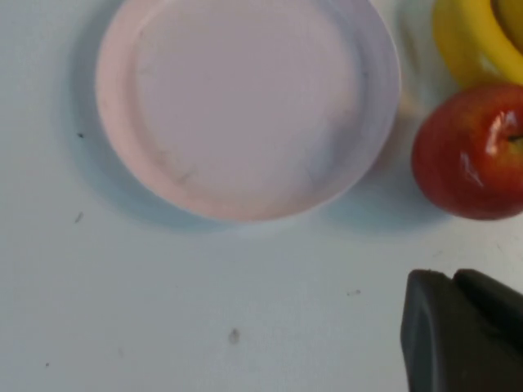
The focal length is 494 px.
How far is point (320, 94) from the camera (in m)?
0.33
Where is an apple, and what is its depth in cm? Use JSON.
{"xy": [469, 156], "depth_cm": 25.6}
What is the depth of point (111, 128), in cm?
29.9
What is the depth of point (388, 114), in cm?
32.2
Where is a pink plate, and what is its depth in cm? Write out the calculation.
Position in the image: (246, 107)
Endpoints: (98, 110), (395, 110)
Span in pixels = 395 - 98 = 297 px
Physical span ≈ 18.6 cm
Depth = focal length × physical span / span in pixels = 494 × 18.6 / 297 = 30.9 cm
